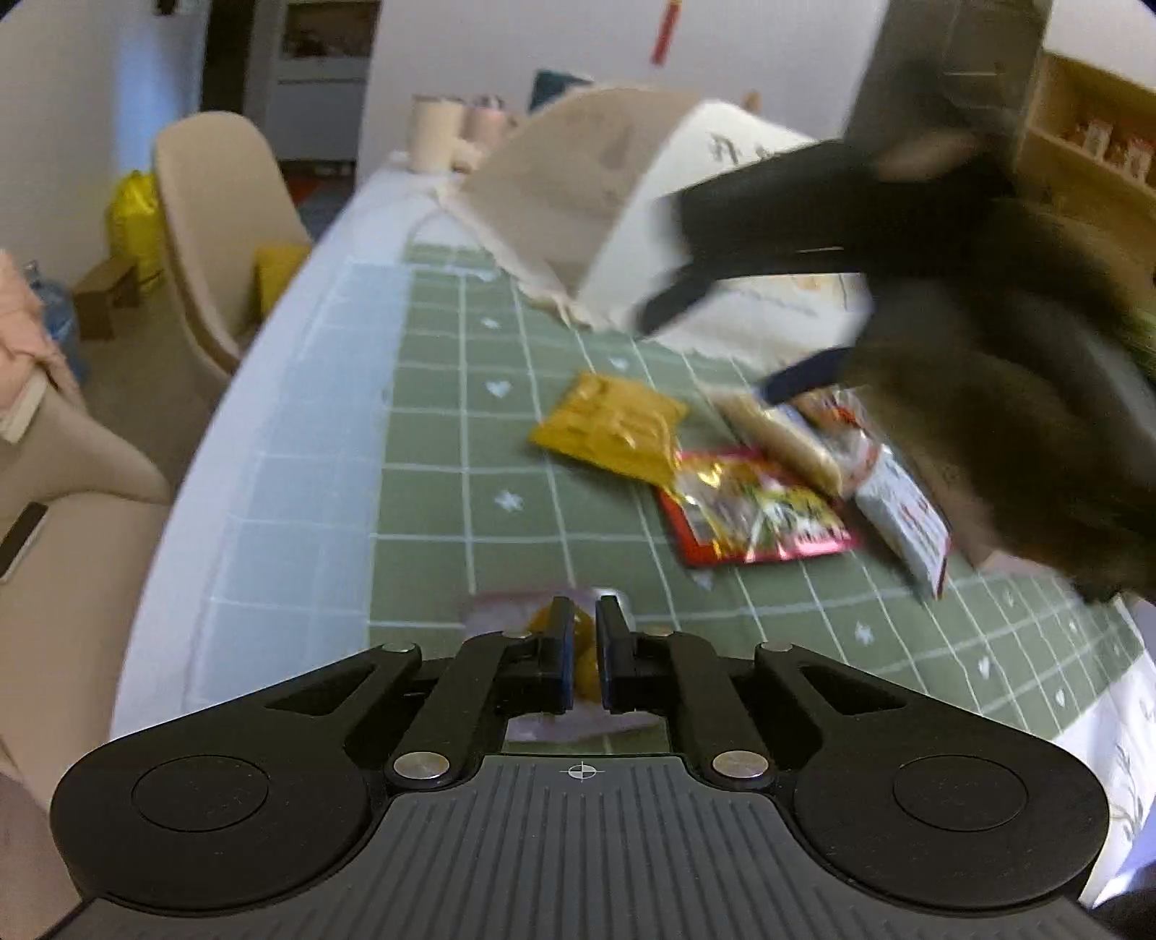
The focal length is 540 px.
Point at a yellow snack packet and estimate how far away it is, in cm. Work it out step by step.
Location: (615, 426)
Endpoints: (559, 404), (674, 444)
Size in pixels = √((674 − 559)² + (444 − 404)²) = 122 px
Actual size ≈ 7.4 cm
Distance from the camera = focal length × actual size ÷ size in pixels = 540 × 7.4 ÷ 122 = 32.8 cm
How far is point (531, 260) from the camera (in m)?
0.54
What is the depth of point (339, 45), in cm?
249.7
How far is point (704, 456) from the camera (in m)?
0.35
